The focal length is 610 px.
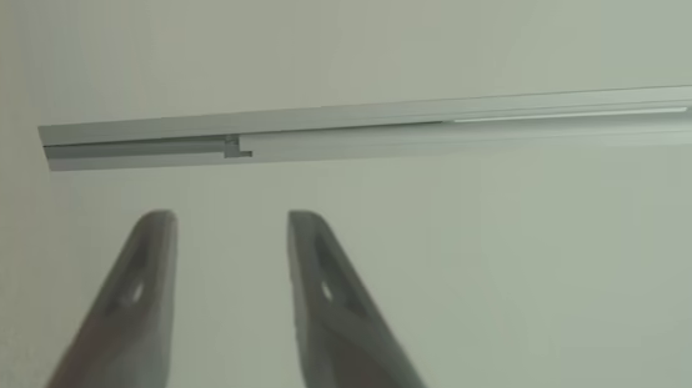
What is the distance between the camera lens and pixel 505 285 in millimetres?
917

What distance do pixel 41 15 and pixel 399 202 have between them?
0.488 m

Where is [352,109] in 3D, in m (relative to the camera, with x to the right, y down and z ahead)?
(0.007, -0.100, 0.732)

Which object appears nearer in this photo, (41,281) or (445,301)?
(41,281)

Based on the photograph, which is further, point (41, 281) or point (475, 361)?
point (475, 361)

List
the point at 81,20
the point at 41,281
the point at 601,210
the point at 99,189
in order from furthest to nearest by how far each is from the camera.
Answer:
the point at 601,210
the point at 99,189
the point at 81,20
the point at 41,281

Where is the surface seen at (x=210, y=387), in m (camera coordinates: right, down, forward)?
(-0.213, 0.308, 0.950)

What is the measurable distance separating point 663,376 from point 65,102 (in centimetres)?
100.8

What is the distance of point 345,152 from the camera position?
767mm

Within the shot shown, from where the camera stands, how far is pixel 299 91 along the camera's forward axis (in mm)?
706

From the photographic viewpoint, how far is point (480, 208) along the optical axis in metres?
0.845

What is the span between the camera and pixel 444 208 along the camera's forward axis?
2.746 ft

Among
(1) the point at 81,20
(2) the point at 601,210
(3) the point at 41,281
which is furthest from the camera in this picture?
(2) the point at 601,210

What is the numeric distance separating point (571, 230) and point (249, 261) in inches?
17.12

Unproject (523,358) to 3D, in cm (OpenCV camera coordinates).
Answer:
(27.1, 25.6, 100.4)

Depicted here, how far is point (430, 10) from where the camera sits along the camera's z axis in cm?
68.3

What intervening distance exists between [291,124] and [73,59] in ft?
0.858

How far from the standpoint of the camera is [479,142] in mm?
789

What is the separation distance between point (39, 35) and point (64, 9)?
42 mm

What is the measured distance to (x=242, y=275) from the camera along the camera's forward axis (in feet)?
2.767

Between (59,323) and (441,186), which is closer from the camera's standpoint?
(59,323)

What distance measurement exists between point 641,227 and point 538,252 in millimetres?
136

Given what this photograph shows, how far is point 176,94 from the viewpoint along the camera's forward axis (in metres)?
0.676
